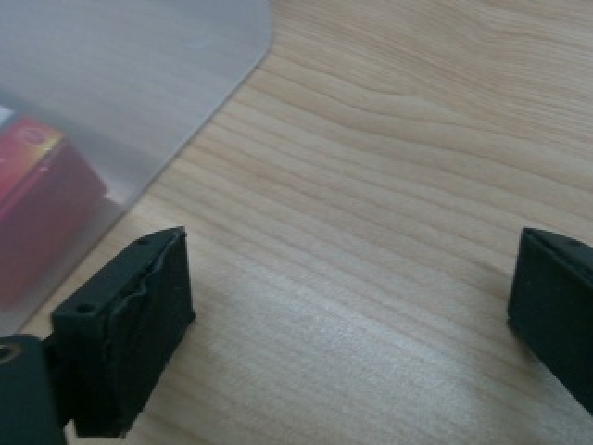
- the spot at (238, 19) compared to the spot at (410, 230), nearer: the spot at (410, 230)
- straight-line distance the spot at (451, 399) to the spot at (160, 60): 14.6 cm
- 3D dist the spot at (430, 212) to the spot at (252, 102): 7.0 cm
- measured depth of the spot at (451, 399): 9.3 cm
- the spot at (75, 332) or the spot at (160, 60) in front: the spot at (75, 332)
